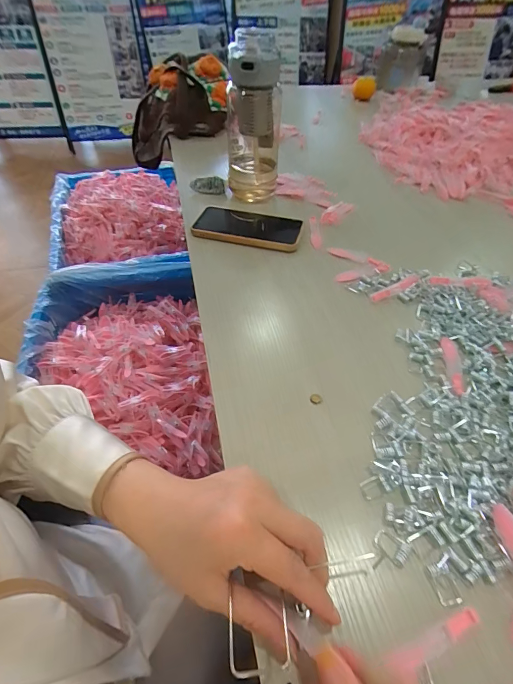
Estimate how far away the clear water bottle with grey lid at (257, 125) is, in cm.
51.4
